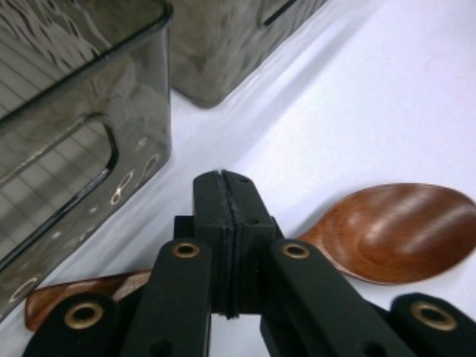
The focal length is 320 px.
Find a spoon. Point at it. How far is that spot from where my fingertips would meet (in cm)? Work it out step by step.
Where the fingertips would meet: pixel (219, 200), depth ≈ 11.4 cm
Spoon: pixel (396, 234), depth ≈ 13.2 cm
Forward = object depth - fingertip depth = 13.2 - 11.4 = 1.8 cm
Right of the fingertips ≈ 7.5 cm
Down from the fingertips ≈ 1.6 cm
Straight-line distance = sqrt(forward^2 + right^2 + down^2) = sqrt(1.8^2 + 7.5^2 + 1.6^2) = 7.9 cm
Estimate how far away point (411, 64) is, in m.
0.20
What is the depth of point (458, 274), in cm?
14.1
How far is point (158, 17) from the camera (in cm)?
10.3
